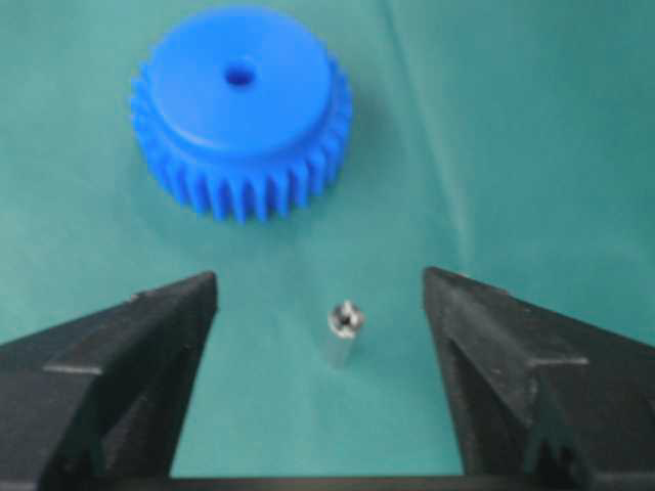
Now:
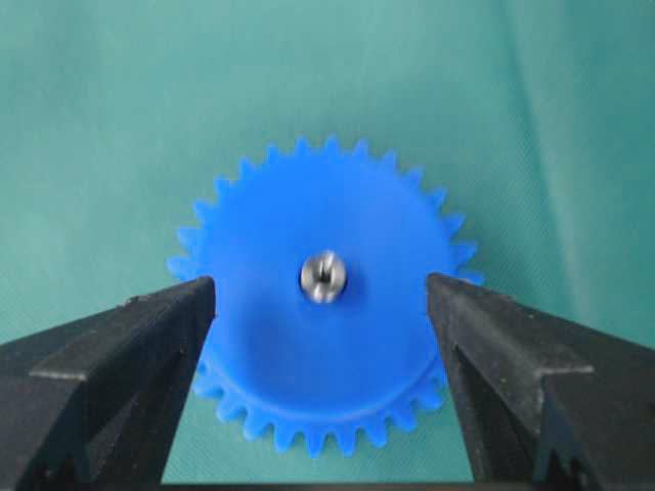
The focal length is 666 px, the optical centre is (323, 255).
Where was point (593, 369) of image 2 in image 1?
on the gripper
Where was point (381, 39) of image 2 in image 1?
out of view
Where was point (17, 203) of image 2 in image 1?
[29, 84]
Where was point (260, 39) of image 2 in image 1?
out of view
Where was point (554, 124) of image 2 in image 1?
[400, 34]
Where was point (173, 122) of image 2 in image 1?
[142, 36]
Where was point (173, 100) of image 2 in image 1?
[142, 23]
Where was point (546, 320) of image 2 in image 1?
on the gripper
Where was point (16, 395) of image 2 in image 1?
on the gripper
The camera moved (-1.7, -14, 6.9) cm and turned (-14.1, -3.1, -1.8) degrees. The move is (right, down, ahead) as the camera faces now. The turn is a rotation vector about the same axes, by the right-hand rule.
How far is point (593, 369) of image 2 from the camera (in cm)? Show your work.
Match in image 1: it moves with the camera, so can't triangulate
Estimated depth ≈ 9.0 cm
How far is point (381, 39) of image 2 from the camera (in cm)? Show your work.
Match in image 1: out of view, so can't triangulate
Estimated depth ≈ 22.4 cm
